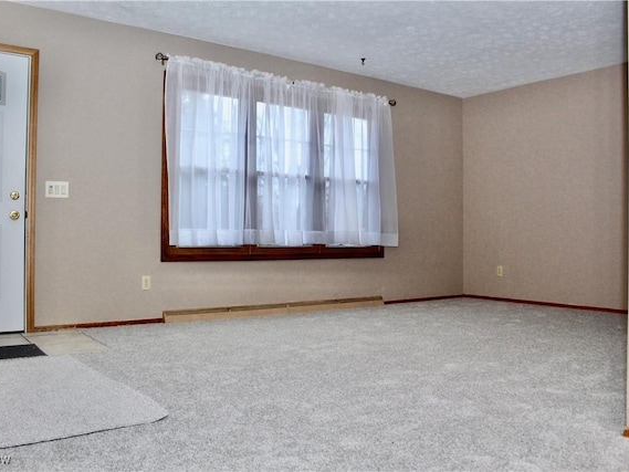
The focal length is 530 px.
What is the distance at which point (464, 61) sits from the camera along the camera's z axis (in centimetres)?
505

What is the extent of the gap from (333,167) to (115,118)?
6.63ft

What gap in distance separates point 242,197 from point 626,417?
3.24m

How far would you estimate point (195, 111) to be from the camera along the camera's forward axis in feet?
14.0

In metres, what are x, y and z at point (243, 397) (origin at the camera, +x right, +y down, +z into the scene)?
(-0.30, 0.68, 2.20)

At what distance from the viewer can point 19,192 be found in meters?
3.70

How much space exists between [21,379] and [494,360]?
241cm

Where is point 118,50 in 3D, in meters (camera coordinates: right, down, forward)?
(-1.54, -1.46, 4.10)

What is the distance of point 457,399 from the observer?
2201 mm

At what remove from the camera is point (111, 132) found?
159 inches

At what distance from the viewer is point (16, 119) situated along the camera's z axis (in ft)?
12.1

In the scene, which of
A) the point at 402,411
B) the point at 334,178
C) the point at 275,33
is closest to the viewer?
the point at 402,411

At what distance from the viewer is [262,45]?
4604 mm

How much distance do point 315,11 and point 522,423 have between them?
316cm

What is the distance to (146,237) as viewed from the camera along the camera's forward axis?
165 inches

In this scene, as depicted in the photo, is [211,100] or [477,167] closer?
[211,100]

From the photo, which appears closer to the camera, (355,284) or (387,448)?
(387,448)

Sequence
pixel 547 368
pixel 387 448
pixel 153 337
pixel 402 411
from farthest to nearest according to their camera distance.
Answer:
pixel 153 337 > pixel 547 368 > pixel 402 411 > pixel 387 448

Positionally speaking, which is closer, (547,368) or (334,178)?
(547,368)

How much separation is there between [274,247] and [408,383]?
2.61 meters

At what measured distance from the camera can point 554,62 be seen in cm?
507

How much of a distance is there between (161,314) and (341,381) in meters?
2.26

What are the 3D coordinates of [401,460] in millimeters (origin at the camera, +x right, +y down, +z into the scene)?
(260, 669, 1574)
